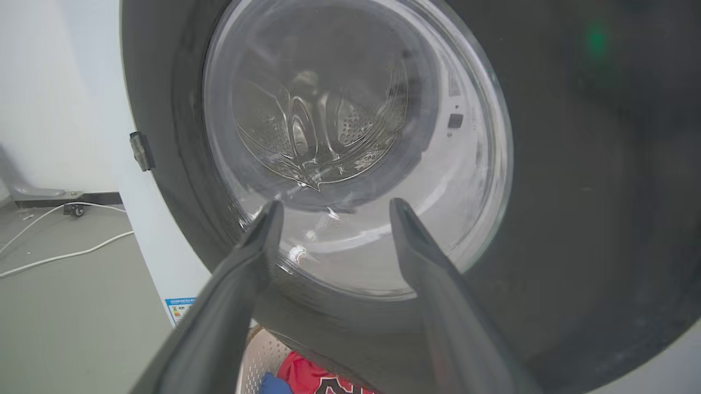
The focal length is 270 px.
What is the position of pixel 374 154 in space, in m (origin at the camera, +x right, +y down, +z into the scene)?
(0.047, -0.064, 0.463)

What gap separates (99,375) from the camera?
1.611 feet

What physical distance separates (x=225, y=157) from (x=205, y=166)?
3.3 cm

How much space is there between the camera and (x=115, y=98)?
308 mm

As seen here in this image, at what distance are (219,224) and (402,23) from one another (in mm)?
373

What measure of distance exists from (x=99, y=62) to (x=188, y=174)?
156 millimetres

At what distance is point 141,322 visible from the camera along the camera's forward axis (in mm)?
593

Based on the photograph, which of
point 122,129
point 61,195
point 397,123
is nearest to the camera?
point 122,129

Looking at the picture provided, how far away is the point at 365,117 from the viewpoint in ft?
1.432

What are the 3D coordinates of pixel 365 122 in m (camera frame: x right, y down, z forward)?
(0.029, -0.113, 0.440)

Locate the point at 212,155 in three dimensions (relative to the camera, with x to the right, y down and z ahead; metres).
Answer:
(-0.185, -0.049, 0.366)

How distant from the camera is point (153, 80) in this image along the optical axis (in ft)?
0.934

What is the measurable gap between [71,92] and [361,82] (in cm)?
93.5

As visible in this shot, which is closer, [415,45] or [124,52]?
[124,52]

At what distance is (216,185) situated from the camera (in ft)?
1.232

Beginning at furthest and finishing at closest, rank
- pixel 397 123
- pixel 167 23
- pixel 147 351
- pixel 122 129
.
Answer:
pixel 147 351, pixel 397 123, pixel 122 129, pixel 167 23

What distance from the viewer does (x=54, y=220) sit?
2.868ft

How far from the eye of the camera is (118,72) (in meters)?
0.296

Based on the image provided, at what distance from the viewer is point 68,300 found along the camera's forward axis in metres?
0.623

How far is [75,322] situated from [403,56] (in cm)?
88.1

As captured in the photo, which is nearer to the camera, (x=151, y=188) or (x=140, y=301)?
(x=151, y=188)

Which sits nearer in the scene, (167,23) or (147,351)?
(167,23)

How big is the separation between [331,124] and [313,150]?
51 mm
